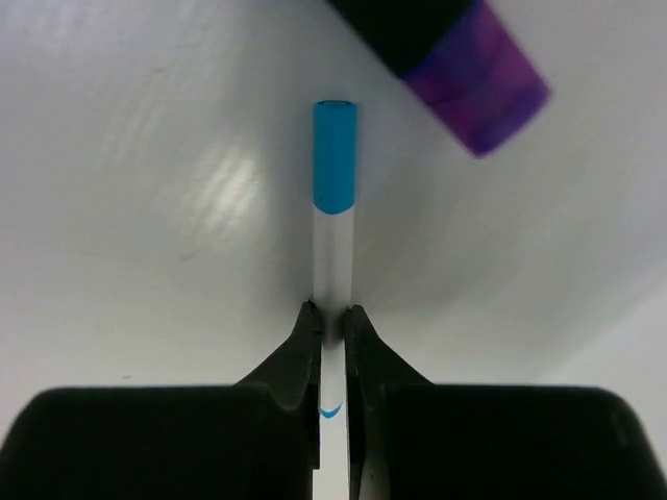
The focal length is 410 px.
Distance of the point at [554, 144] relative to the point at [441, 57]?
(A) 2.7 cm
(B) 5.0 cm
=> (B)
So how far away from us is the point at [298, 57] in this picture?
(A) 80.0 cm
(B) 10.7 cm
(C) 40.9 cm
(D) 20.9 cm
=> (B)
please estimate depth for the point at [354, 58]
(A) 10.8 cm
(B) 6.2 cm
=> (A)
